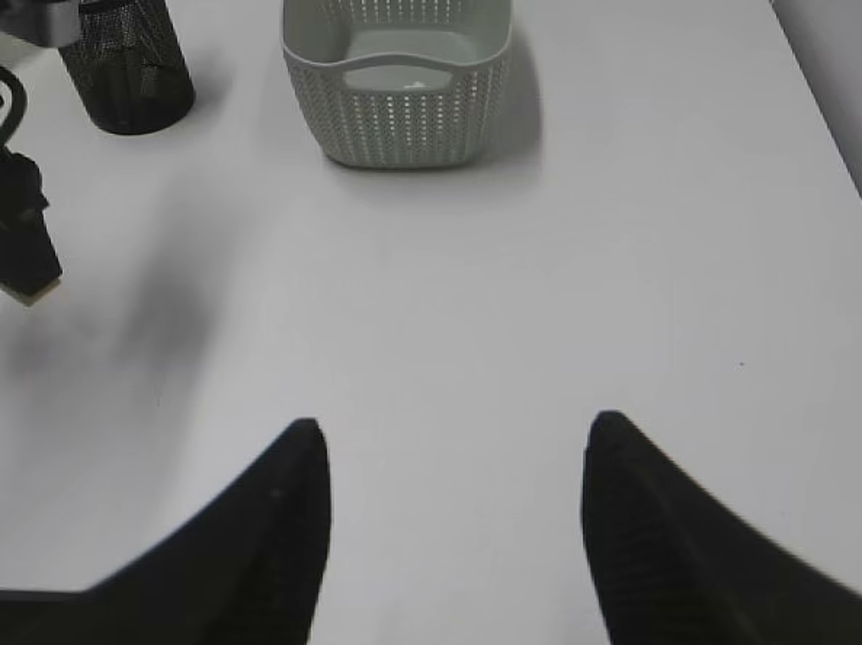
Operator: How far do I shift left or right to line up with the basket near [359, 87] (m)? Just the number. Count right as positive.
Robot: -0.054
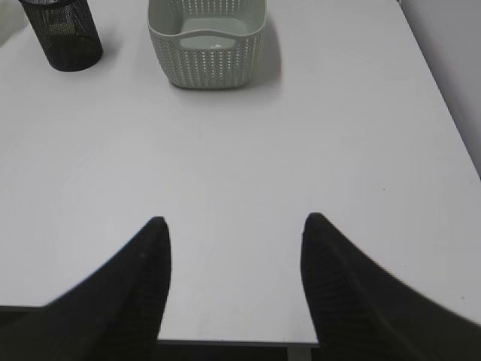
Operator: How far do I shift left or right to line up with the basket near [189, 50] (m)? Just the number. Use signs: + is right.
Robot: -0.050
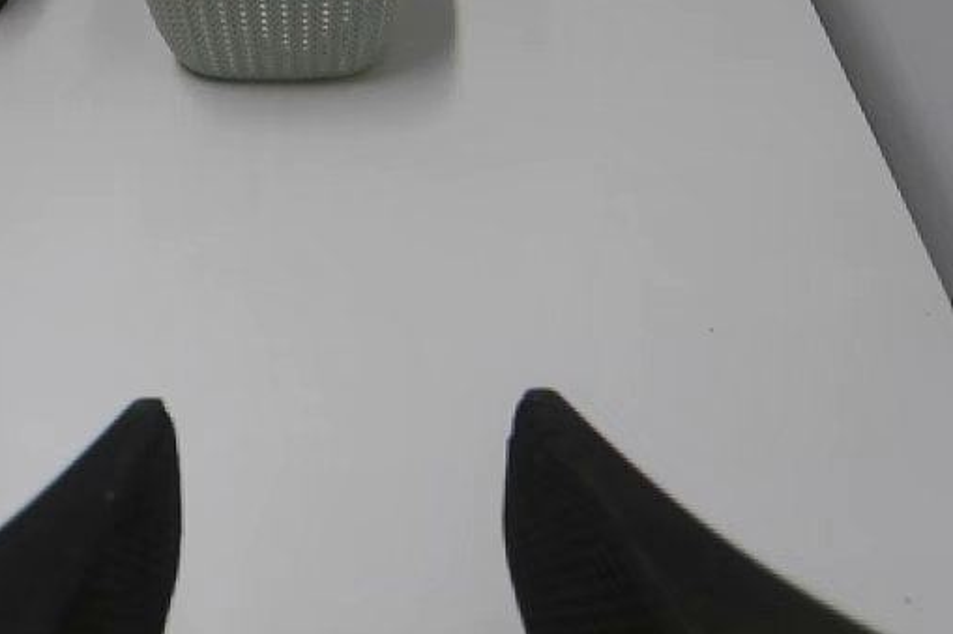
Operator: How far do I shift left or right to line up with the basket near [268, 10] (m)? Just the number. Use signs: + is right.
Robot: -0.032
